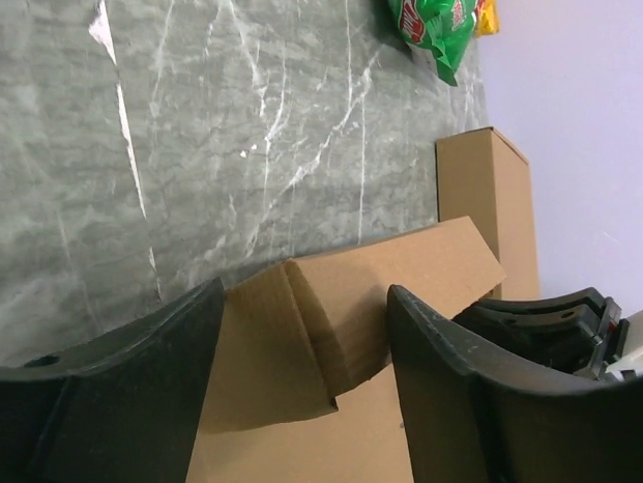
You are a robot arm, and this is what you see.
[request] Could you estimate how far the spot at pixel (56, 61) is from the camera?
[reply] 167 mm
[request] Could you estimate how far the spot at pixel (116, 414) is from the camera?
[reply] 74 mm
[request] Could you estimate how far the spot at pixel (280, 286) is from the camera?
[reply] 135 mm
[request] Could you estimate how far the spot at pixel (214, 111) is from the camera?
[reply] 228 mm
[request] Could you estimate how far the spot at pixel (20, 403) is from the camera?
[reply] 50 mm
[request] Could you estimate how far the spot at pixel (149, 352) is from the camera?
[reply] 87 mm
